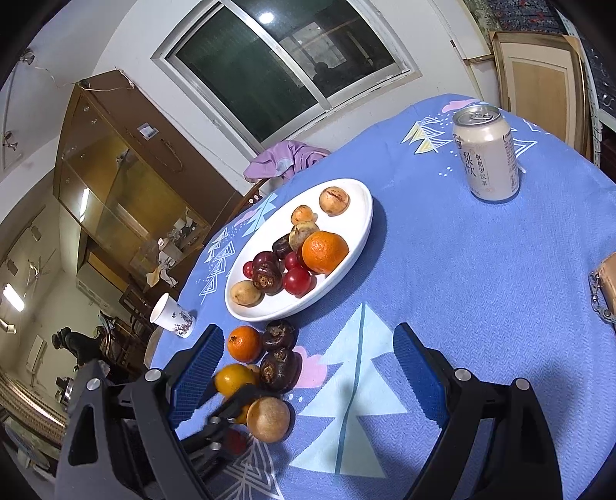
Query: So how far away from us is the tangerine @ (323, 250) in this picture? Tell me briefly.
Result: Looks like 22.6 cm.
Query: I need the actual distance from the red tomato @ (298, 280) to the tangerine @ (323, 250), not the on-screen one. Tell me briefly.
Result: About 5.4 cm apart.
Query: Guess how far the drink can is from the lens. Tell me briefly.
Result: 14.4 cm.
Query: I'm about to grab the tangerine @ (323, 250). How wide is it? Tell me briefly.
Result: Roughly 4.1 cm.
